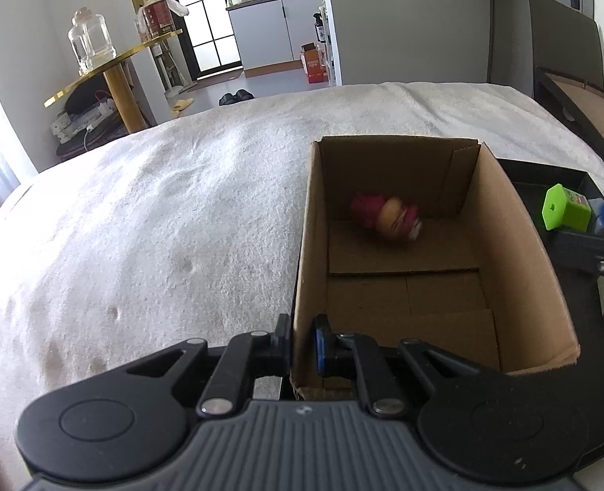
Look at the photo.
**whats closer to the camera pixel (493, 78) or pixel (114, 172)**
Pixel (114, 172)

**Say the depth of pixel (129, 352).**
22.7cm

**Estimate the camera's range to pixel (286, 20).**
187.7cm

**Please estimate how far pixel (286, 20) lies from pixel (129, 352).**
255.4cm

**Distance of pixel (455, 89) from the lens?**
50.6cm

**What's the distance from my viewpoint to pixel (101, 456)?**
3.5cm

